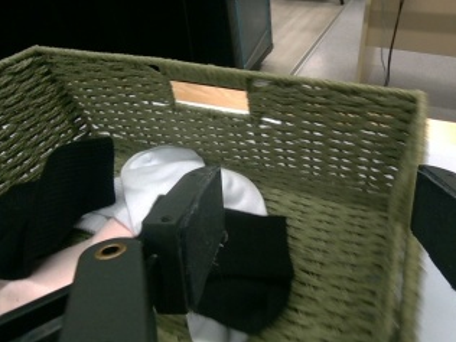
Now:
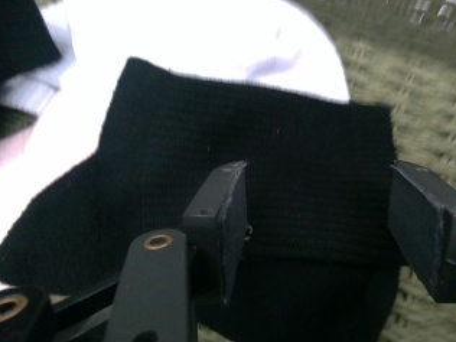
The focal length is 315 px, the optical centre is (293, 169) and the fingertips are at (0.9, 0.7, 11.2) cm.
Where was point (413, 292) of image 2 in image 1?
[300, 308]
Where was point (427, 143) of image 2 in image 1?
[310, 234]
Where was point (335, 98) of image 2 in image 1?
[259, 214]
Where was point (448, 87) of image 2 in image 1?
[319, 207]
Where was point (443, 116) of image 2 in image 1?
[317, 221]
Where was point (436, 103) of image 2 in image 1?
[314, 215]
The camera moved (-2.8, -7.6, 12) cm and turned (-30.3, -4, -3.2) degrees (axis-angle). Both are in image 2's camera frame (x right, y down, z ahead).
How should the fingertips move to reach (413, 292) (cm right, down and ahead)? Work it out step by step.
Same point in image 1: (300, 308)
Lens distortion: small
Without the rotation = (300, 308) rotated by (30.3, 4, 3.2) degrees = (318, 134)
Parallax in y = 134 − 292 = -158 px
Pixels from centre = 134 − 169 = -35 px
Depth = (focal length × move down − pixels from centre × move ahead) / parallax = (315 × (-7.6) − (-35) × 12) / (-158) = (-2394 − (-420)) / (-158) = -1974 / (-158) = 12.5 cm
Right of the camera = (x − centre x) × depth / focal length = (413 − 293) × 12.5 / 315 = 4.8 cm
Down from the camera = (y − centre y) × depth / focal length = (292 − 169) × 12.5 / 315 = 4.9 cm
Offset = (right, down, depth) − fingertips = (4.8, 4.9, 12.5) − (0.9, 0.7, 11.2) = (3.9, 4.2, 1.3) cm
Between the fingers? no
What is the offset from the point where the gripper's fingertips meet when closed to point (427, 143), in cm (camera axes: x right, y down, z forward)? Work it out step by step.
Same point in image 1: (310, 234)
Lens distortion: small
Without the rotation = (310, 234) rotated by (30.3, 4, 3.2) degrees = (335, 64)
Parallax in x = 335 − 427 = -92 px
Pixels from centre = 335 − 293 = 42 px
Depth = (focal length × move right − pixels from centre × move ahead) / parallax = (315 × (-2.8) − 42 × 12) / (-92) = (-882 − 504) / (-92) = -1386 / (-92) = 15.1 cm
Right of the camera = (x − centre x) × depth / focal length = (427 − 293) × 15.1 / 315 = 6.4 cm
Down from the camera = (y − centre y) × depth / focal length = (143 − 169) × 15.1 / 315 = -1.2 cm
Offset = (right, down, depth) − fingertips = (6.4, -1.2, 15.1) − (0.9, 0.7, 11.2) = (5.5, -1.9, 3.9) cm
Between the fingers? no
